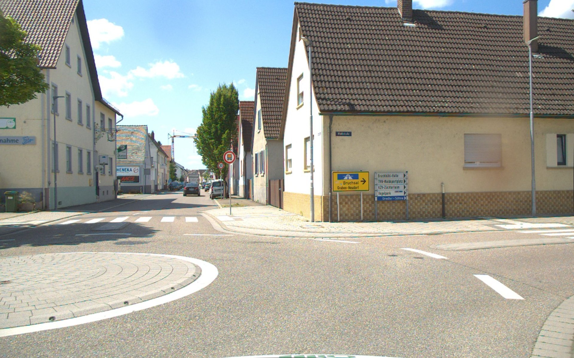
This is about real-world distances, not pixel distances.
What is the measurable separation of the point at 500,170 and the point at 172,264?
48.5ft

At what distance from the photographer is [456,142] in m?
18.4

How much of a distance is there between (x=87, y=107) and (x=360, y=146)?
2685cm

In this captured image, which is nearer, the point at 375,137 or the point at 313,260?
the point at 313,260

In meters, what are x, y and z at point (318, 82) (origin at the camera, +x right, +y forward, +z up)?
(1.01, 18.14, 3.36)

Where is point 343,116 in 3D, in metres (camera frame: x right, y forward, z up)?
(1.86, 17.48, 2.07)

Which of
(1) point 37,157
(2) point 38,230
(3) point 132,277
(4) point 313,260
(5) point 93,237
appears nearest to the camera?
(3) point 132,277

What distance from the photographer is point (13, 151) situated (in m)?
27.6

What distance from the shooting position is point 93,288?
654 cm

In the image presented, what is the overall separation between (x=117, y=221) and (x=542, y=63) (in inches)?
760

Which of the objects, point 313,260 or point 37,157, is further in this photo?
point 37,157

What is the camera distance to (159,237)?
13.7 metres

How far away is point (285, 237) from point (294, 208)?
9.05m

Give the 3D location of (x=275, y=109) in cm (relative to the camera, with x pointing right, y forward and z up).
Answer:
(-112, 3249, 426)

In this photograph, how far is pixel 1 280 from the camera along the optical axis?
6.91 m

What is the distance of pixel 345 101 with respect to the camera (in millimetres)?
17622

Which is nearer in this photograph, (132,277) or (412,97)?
(132,277)

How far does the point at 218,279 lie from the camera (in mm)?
7344

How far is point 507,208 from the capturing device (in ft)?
61.9

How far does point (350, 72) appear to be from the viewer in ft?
62.1

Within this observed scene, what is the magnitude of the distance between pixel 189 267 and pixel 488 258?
5.61 m

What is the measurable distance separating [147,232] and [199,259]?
21.6 feet

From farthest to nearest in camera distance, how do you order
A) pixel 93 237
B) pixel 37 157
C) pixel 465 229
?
1. pixel 37 157
2. pixel 465 229
3. pixel 93 237
